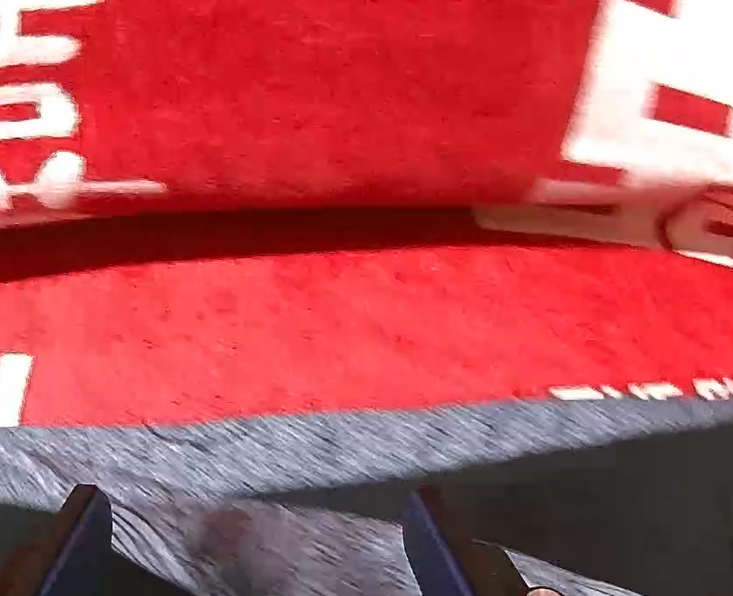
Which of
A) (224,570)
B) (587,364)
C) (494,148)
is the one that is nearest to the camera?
(224,570)

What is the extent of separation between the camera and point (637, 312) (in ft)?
1.054

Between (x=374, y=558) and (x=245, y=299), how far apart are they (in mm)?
138

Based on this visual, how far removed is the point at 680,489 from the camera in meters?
0.244

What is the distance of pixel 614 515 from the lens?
8.85 inches

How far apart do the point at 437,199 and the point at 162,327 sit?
14.7cm

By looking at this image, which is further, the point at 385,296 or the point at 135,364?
the point at 385,296

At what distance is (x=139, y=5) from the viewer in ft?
0.561

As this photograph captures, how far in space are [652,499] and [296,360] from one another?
0.195m

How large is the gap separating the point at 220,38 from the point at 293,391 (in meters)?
0.153

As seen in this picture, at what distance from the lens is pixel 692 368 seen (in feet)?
1.013

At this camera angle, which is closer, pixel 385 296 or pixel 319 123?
pixel 319 123

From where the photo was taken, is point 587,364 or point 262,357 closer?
point 262,357

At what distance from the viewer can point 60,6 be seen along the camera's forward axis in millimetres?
161

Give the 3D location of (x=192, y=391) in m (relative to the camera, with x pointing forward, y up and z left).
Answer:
(0.226, -0.041, 0.076)

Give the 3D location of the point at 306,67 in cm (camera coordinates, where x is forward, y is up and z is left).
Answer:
(20.2, 9.2, 2.0)

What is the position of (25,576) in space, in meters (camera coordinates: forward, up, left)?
(0.067, -0.045, 0.054)

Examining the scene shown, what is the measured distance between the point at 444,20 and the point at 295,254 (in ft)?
0.457

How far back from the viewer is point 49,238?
25.1 centimetres

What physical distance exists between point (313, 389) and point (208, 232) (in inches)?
3.98

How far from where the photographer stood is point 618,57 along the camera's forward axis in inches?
9.07

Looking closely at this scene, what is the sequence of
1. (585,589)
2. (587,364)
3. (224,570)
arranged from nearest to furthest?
1. (224,570)
2. (585,589)
3. (587,364)

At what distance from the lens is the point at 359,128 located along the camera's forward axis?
8.79 inches
